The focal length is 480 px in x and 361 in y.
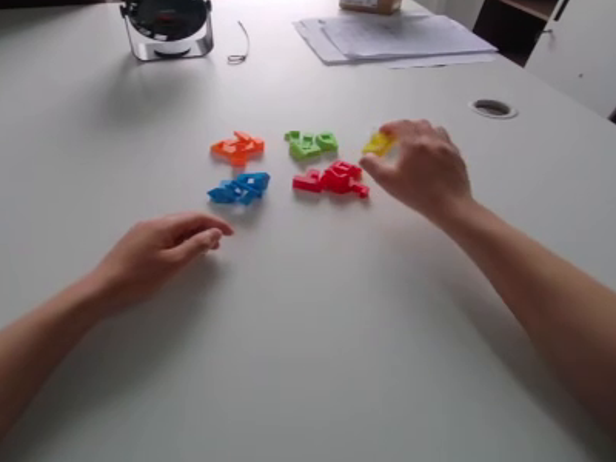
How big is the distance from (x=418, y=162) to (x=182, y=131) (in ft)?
1.061

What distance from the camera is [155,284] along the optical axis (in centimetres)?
43.6

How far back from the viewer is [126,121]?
0.631m

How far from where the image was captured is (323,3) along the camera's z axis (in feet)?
3.231

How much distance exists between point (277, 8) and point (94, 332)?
935 mm

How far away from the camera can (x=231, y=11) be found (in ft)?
3.023

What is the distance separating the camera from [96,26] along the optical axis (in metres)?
0.850

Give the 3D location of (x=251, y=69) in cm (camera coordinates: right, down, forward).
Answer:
(-9.3, -36.4, 76.9)

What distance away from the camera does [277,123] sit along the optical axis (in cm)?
65.6

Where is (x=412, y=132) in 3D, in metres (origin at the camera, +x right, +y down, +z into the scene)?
(0.111, -0.136, 0.508)

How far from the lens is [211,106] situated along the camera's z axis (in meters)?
0.678

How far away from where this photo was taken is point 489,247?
0.453 metres

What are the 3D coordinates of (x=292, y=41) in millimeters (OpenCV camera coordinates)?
(-22, -475, 845)

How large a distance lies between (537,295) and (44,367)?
0.377 meters

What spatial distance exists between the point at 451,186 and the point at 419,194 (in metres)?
0.033

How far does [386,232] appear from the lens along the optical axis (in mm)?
547

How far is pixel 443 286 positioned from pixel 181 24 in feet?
2.094
